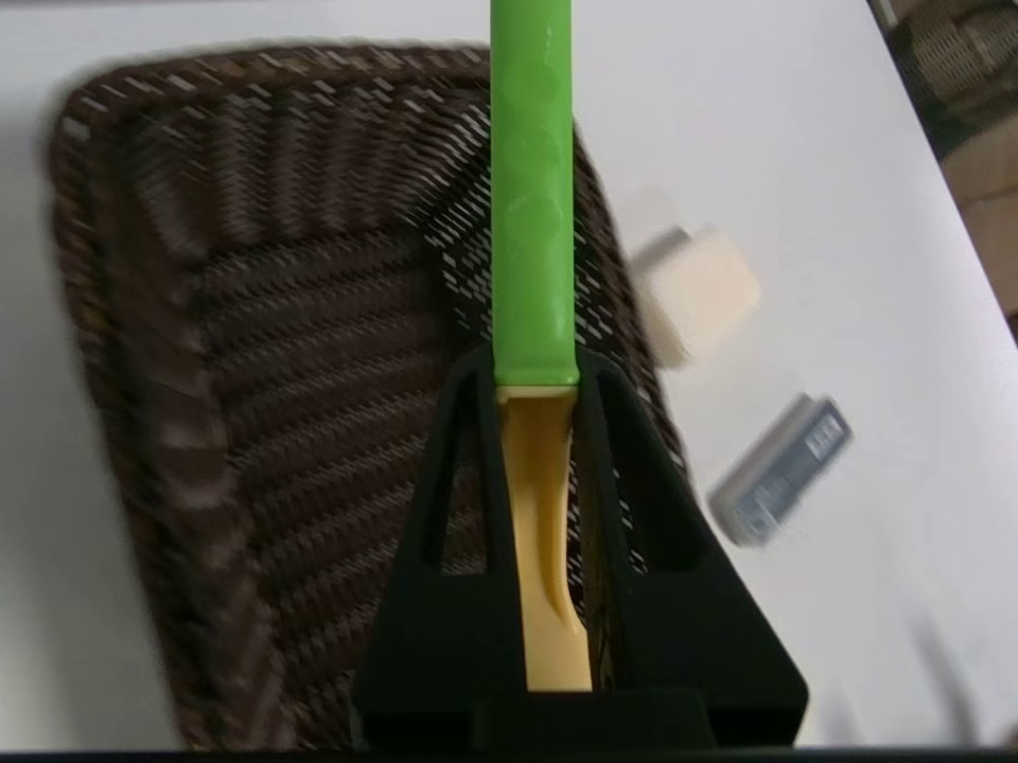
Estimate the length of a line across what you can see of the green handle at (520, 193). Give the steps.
Actual size ~ 1.4 cm
Edge pixels: (492, 194), (572, 192)
Apparent size = sqrt((572 - 492)**2 + (194 - 192)**2) = 80 px
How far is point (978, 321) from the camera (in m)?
0.617
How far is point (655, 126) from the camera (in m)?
0.479
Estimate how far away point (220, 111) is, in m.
0.260
